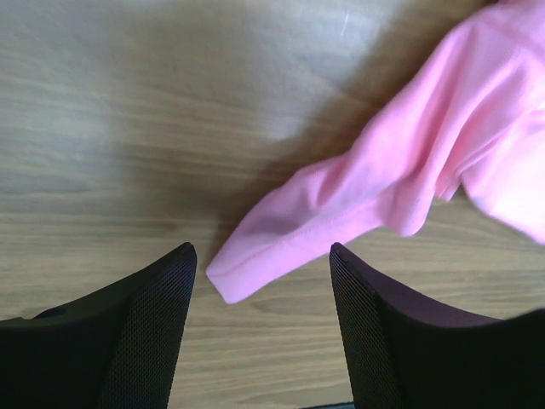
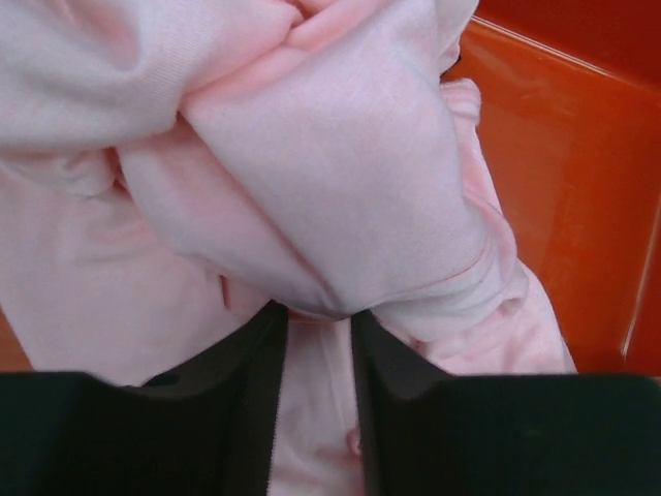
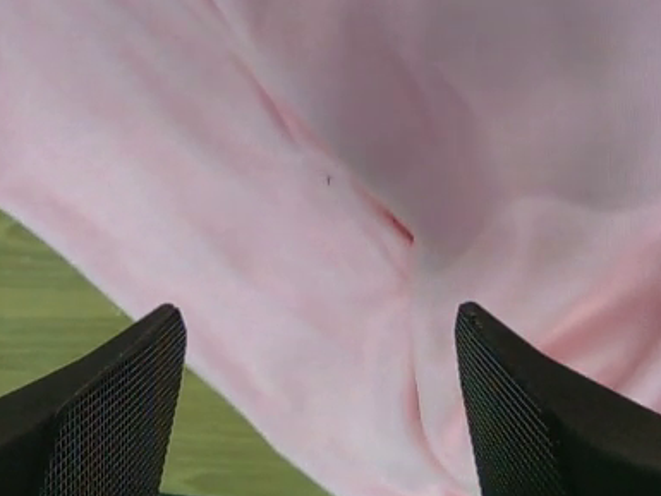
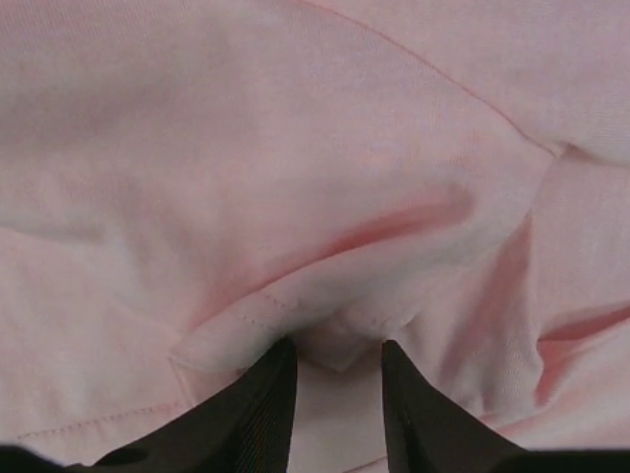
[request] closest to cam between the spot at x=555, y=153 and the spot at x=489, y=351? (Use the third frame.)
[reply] spot at x=489, y=351
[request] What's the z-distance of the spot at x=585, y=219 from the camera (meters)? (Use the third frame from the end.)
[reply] 0.185
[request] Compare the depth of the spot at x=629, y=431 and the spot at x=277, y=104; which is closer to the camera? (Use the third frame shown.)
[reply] spot at x=629, y=431
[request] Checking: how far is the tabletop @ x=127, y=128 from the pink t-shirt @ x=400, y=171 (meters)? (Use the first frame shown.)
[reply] 0.120
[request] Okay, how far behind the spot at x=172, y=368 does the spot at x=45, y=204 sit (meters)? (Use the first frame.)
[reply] 0.024
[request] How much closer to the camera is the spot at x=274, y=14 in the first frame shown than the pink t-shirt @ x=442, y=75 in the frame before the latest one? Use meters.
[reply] 0.024
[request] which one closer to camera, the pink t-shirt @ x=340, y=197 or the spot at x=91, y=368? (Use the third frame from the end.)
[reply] pink t-shirt @ x=340, y=197
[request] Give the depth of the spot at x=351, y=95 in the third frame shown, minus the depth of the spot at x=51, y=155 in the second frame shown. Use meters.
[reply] 0.059
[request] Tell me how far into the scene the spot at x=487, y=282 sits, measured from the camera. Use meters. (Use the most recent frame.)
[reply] 0.140
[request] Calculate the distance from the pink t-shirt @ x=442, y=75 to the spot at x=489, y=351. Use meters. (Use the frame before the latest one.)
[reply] 0.068
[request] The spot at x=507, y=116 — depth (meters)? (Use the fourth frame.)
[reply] 0.125
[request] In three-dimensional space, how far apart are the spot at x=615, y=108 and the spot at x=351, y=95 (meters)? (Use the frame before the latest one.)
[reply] 0.061
